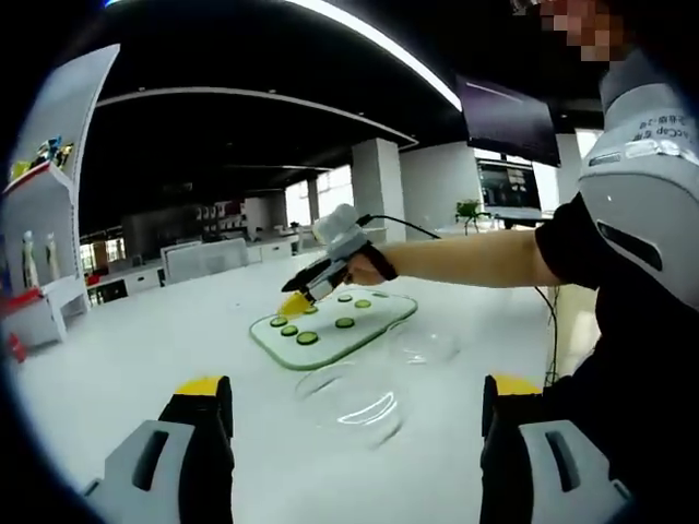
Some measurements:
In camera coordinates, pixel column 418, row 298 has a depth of 0.5 m.
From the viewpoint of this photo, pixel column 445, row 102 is 2.9 m away.
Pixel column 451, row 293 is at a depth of 0.5 m.
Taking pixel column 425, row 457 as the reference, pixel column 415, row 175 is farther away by 4.8 m.
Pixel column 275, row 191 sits 5.5 m from the camera.
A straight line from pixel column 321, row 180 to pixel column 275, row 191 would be 1.3 m long.
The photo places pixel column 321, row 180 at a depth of 5.3 m.
